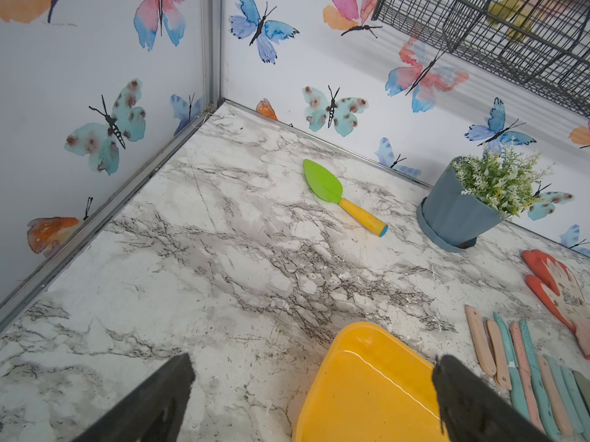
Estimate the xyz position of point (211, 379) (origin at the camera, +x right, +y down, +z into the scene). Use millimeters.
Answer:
(-91, 164, 276)

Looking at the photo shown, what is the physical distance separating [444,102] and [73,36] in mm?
600

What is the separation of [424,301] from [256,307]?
0.906 ft

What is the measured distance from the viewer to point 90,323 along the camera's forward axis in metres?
0.282

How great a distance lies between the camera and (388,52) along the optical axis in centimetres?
47.4

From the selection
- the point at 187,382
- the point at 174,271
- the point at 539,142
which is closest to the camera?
the point at 187,382

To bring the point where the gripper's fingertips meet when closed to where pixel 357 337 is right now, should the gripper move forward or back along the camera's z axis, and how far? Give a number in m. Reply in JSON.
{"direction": "forward", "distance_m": 0.209}

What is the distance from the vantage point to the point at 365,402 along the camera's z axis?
291mm

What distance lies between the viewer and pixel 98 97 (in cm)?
35.6

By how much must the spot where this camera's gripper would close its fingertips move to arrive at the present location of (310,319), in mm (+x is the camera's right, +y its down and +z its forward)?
(17, 75, 245)

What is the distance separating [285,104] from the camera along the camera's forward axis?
1.949 feet

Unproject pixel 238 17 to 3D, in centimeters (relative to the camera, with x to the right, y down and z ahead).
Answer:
(-11.0, -37.6, 50.2)

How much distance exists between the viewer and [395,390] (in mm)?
306

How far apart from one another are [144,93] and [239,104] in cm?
23.3

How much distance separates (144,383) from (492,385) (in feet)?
1.503

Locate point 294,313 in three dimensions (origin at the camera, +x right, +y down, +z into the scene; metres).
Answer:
(0.000, 0.119, 0.338)

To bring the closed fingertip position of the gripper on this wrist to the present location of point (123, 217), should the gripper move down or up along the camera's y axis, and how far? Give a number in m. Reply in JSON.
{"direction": "up", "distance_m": 0.056}

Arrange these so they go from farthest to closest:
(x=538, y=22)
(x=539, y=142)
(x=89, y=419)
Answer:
1. (x=539, y=142)
2. (x=538, y=22)
3. (x=89, y=419)

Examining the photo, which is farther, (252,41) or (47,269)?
(252,41)

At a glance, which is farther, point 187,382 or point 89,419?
point 89,419

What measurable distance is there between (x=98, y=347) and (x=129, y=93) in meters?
0.339

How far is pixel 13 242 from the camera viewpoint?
311mm

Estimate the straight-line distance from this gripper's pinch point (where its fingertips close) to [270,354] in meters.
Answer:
0.234

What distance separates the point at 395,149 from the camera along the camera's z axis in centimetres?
59.5

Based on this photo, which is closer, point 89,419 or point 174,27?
point 89,419

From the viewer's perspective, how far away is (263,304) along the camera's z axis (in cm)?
33.6

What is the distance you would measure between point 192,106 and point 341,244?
1.444 ft
